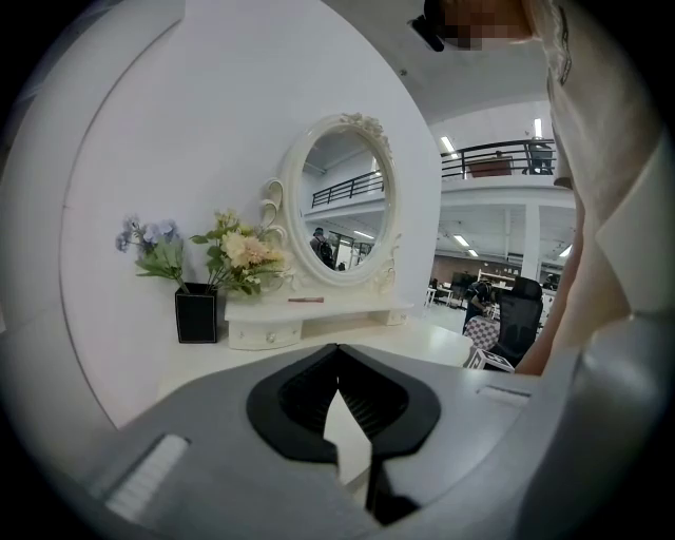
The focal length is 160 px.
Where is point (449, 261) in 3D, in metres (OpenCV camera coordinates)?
(4.309, -0.257, 5.450)

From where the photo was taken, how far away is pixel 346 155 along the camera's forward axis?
56.4 cm

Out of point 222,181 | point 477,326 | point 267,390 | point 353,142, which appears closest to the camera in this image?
point 267,390

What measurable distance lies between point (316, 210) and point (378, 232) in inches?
13.53

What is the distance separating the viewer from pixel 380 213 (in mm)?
740

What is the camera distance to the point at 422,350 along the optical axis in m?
0.471

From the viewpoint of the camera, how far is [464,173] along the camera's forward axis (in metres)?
2.519

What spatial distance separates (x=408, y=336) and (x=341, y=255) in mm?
419

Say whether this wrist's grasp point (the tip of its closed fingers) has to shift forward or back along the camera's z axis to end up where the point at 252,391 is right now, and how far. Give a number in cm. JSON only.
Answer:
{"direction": "back", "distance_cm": 6.4}

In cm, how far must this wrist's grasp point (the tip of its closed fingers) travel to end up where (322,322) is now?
47.2

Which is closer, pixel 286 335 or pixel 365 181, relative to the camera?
pixel 286 335

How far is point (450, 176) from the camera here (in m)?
2.829

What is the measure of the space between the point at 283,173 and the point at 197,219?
0.891ft

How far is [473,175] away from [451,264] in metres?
3.764

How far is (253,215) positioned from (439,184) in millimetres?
1420

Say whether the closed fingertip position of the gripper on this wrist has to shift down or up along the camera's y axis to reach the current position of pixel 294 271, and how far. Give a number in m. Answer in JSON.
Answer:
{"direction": "up", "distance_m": 0.041}

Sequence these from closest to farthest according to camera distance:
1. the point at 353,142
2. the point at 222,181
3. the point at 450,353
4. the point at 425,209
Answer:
1. the point at 222,181
2. the point at 450,353
3. the point at 353,142
4. the point at 425,209

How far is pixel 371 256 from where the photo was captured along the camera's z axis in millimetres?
716

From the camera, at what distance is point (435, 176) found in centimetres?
105.1

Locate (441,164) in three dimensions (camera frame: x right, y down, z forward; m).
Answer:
(0.933, -0.946, 1.149)

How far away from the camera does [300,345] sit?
0.393m

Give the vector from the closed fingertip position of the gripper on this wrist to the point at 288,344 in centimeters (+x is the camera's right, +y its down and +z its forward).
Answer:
(-13.7, 14.4, 26.4)

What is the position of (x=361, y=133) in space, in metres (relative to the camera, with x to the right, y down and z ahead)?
(0.094, -0.568, 0.551)

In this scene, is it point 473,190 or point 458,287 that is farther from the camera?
point 458,287

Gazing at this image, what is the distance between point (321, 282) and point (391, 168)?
0.624 meters

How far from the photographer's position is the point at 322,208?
0.542m

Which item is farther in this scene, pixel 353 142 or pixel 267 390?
pixel 353 142
